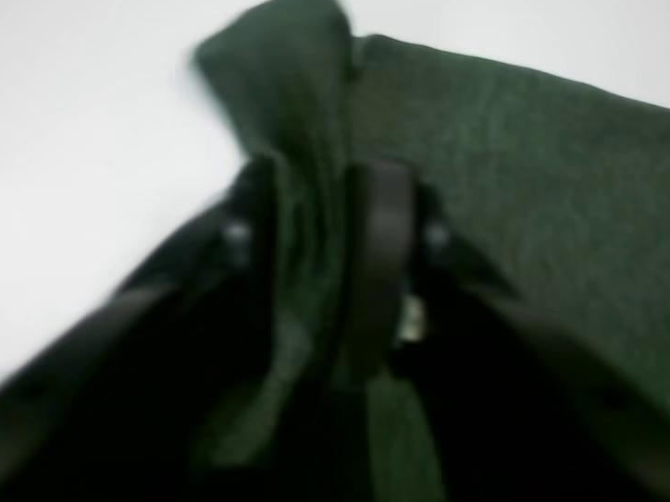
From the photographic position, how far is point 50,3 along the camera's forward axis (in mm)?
105

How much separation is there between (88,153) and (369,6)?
0.077 m

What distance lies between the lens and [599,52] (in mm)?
143

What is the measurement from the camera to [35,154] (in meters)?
0.099

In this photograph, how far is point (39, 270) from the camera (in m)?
0.096

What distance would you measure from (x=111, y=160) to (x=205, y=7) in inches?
1.67

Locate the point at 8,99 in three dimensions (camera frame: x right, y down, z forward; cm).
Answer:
(-6.6, -3.1, 9.9)

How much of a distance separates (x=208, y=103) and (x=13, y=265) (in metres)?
0.050

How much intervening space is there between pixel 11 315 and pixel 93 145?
36 millimetres

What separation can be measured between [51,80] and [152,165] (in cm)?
2.7

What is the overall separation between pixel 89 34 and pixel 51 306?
5.8 cm

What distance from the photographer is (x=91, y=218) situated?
0.100 meters

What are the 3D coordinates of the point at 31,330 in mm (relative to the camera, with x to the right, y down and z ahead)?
(-56, 15, 94)

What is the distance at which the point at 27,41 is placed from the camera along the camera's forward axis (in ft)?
0.336

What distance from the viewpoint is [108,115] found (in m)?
0.104

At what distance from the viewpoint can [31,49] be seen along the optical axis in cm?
10.2

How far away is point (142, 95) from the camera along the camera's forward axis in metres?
0.107

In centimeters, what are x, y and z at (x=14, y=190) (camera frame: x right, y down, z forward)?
(-6.2, -1.2, 9.7)
